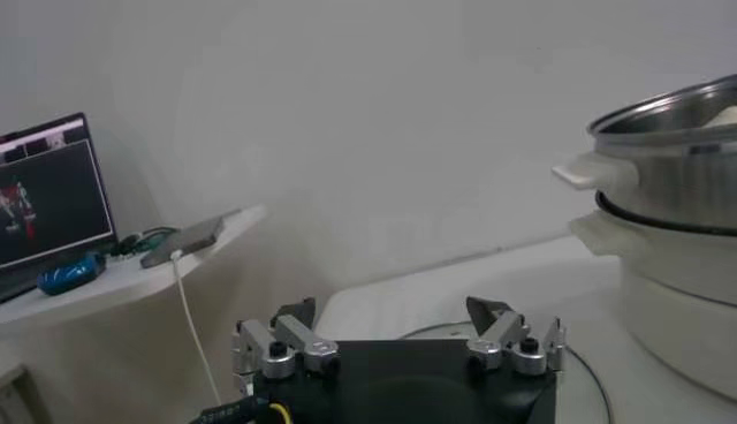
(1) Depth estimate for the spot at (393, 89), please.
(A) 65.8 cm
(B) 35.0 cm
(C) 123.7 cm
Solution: (A)
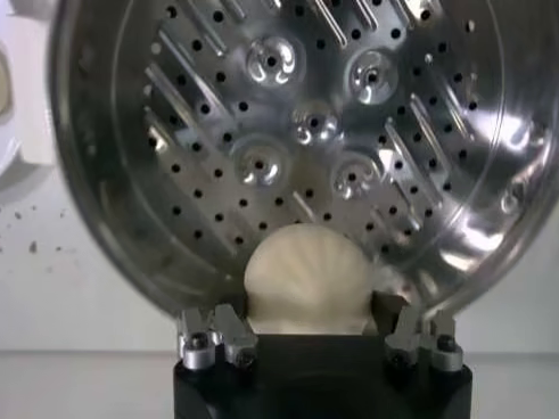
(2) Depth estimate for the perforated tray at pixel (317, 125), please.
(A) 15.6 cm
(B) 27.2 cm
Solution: (B)
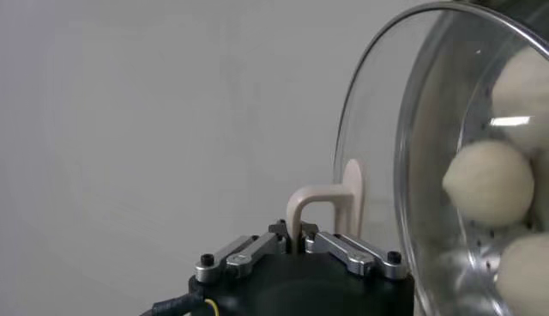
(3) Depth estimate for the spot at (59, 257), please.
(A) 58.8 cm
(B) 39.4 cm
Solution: (A)
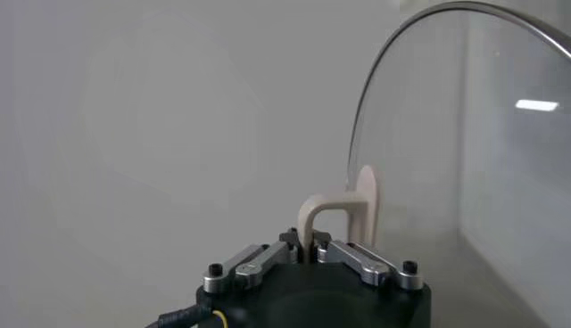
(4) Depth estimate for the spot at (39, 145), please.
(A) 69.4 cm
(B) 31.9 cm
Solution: (A)
